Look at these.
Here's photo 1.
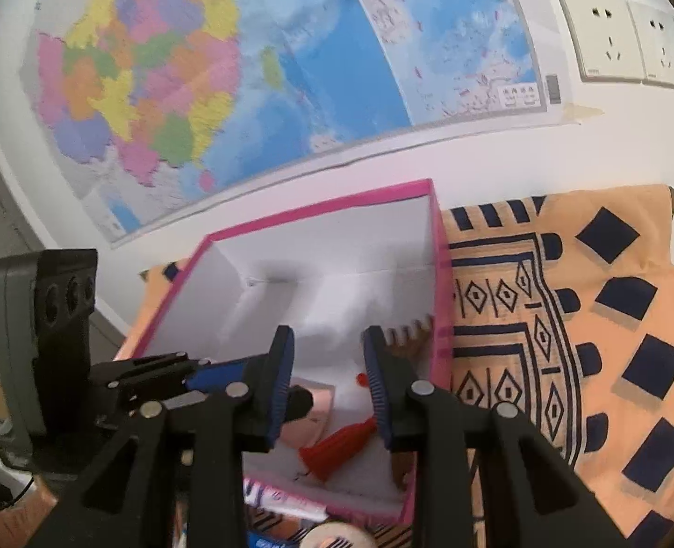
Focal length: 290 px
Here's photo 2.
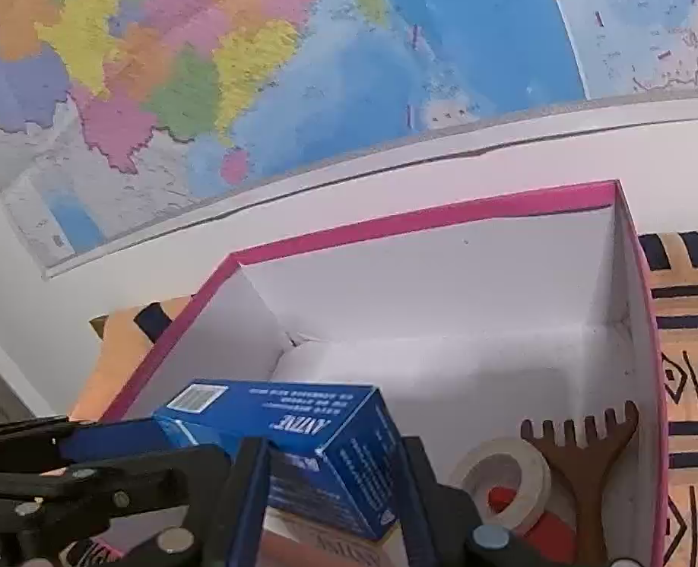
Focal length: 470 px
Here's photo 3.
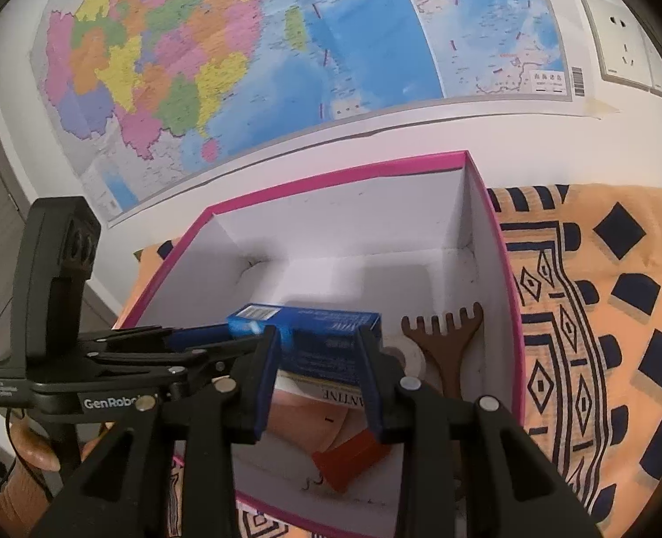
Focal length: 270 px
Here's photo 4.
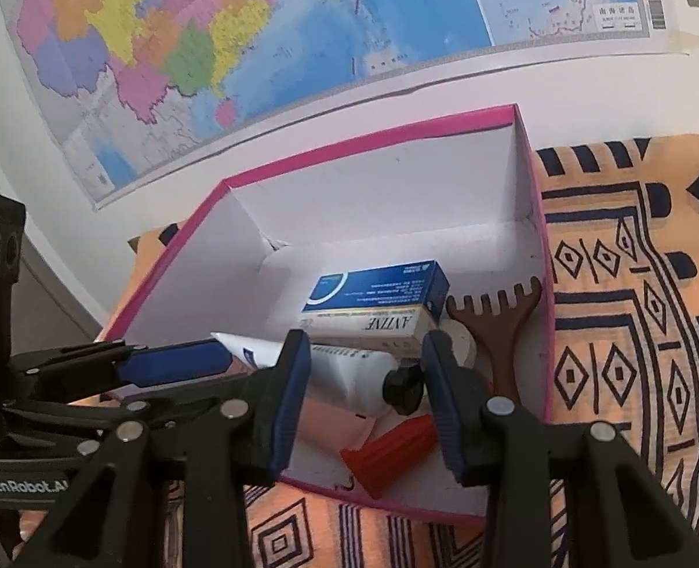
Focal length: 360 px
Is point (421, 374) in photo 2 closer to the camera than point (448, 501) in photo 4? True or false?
false
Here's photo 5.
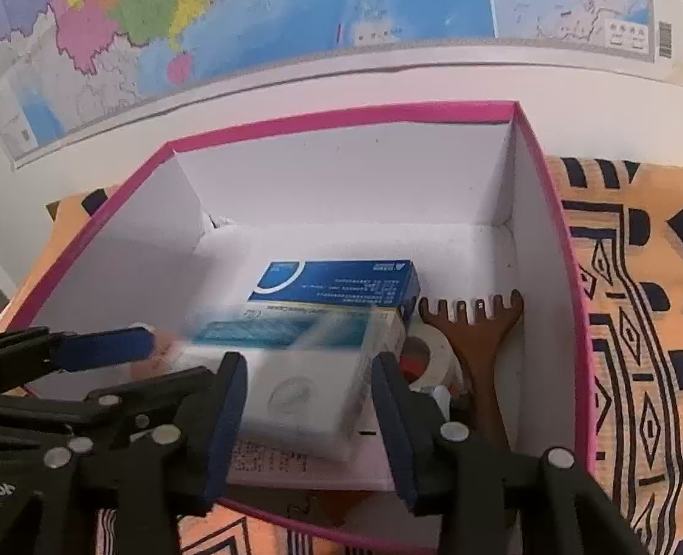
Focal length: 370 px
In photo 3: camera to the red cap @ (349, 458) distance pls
13.7 centimeters
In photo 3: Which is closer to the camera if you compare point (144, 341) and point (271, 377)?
point (271, 377)
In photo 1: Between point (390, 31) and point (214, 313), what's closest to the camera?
point (390, 31)
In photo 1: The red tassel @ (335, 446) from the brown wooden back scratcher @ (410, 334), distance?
11.6 centimeters
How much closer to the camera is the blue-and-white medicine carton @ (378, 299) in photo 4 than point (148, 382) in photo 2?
5.3 centimeters
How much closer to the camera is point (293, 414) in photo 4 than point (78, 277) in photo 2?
52.8 centimeters
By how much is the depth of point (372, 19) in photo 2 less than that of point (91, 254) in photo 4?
57.7 centimeters
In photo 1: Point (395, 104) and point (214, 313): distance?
32.6 centimeters
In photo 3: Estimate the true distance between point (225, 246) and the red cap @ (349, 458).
28.1 centimeters
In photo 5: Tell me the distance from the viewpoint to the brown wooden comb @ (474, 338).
20.3 centimeters
